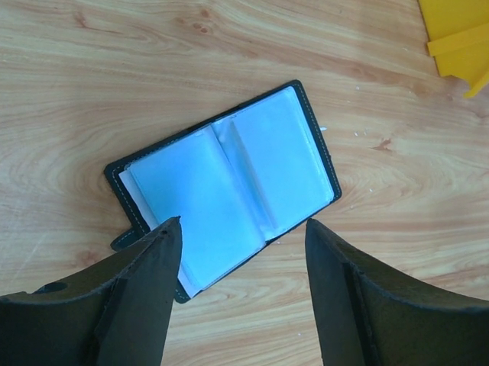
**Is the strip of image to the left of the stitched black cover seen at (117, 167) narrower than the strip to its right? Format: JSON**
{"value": "yes"}

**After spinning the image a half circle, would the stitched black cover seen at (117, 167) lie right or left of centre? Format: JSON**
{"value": "right"}

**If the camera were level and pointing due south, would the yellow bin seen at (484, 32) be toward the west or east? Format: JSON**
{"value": "west"}

